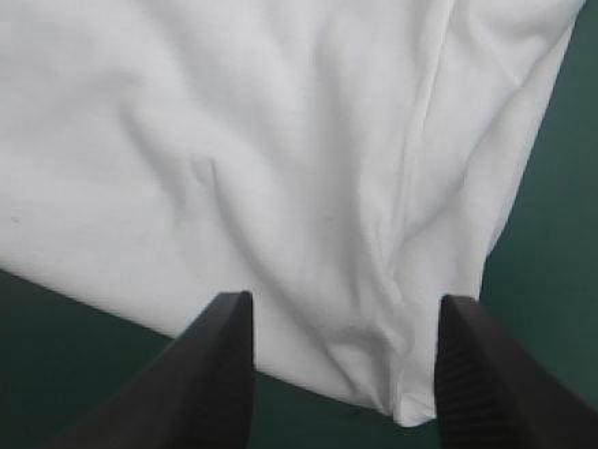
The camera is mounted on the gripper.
1. How far ahead of the fingertips is the T-shirt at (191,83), measured along the gripper's pointing direction? (Unit: inches) Tell me briefly.
Something like 7.1 inches.
2. how do i move the hand so it points straight at the T-shirt, left/right and up/down
(Unit: inches) Tell me briefly.
Move 2.5 inches to the left and 0.1 inches up.
